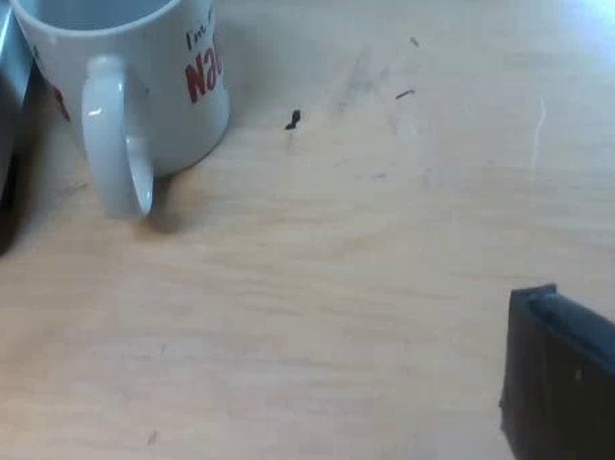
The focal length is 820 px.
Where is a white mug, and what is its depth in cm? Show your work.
Pixel: (127, 36)
Endpoints: (54, 92), (213, 17)
Apparent size = sqrt((213 - 54)^2 + (92 - 17)^2) = 176 px
Physical size: about 7.4 cm
Depth = focal length * physical size / apparent size = 820 * 7.4 / 176 = 34.5 cm
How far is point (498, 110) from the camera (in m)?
0.388
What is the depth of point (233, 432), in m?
0.312
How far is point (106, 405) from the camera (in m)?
0.325
